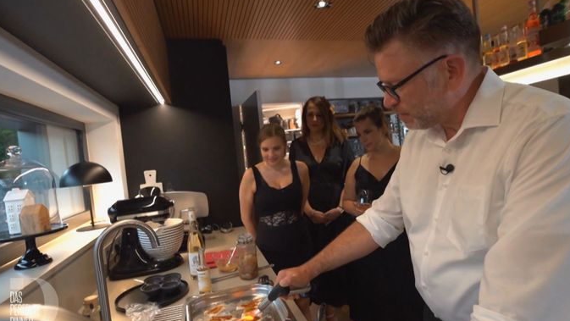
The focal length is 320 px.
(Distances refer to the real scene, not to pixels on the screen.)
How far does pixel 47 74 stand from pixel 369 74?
441cm

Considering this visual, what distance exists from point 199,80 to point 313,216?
1.57 m

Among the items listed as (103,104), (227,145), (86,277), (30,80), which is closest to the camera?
(30,80)

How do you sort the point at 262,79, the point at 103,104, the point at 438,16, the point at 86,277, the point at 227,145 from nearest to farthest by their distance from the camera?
1. the point at 438,16
2. the point at 86,277
3. the point at 103,104
4. the point at 227,145
5. the point at 262,79

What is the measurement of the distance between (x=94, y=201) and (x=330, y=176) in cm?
185

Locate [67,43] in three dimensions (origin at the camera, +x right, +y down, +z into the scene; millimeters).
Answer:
(-764, -410, 1143)

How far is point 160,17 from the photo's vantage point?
2.35 meters

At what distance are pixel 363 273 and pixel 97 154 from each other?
7.24 ft

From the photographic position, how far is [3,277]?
3.56ft

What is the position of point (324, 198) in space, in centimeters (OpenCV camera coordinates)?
(30, 29, 233)

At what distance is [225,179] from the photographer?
9.35 feet

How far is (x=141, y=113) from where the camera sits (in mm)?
2703

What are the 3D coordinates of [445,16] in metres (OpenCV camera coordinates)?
(0.40, -0.35, 0.78)

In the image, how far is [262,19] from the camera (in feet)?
8.27

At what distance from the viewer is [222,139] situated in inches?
111

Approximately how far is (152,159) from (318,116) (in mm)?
1459

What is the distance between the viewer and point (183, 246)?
207 centimetres

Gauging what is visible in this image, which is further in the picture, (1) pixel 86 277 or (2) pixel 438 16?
(1) pixel 86 277

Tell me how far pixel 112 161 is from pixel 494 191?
2.61 m

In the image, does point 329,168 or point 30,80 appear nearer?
point 30,80

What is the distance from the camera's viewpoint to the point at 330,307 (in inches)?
89.9

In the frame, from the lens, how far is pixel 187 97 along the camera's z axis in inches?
109

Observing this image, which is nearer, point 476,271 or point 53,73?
point 476,271
